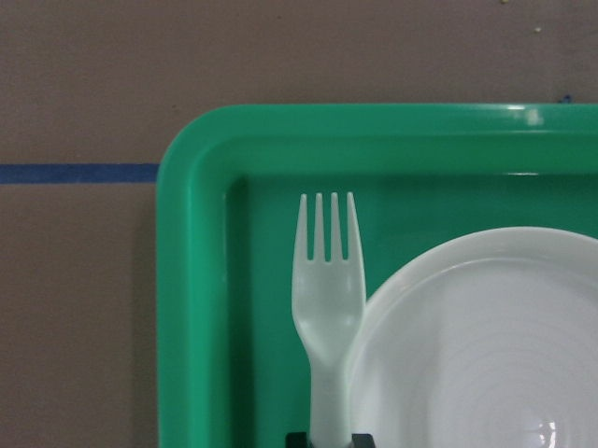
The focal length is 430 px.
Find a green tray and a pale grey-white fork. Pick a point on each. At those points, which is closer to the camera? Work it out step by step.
Green tray: at (195, 281), depth ≈ 18.1 cm
Pale grey-white fork: at (327, 307), depth ≈ 15.9 cm
Comparison: 15.9 < 18.1
Answer: pale grey-white fork
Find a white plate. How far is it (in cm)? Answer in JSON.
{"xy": [486, 345], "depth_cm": 20.0}
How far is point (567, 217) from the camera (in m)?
0.213
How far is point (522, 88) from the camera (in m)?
0.223
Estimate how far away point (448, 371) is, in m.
0.198
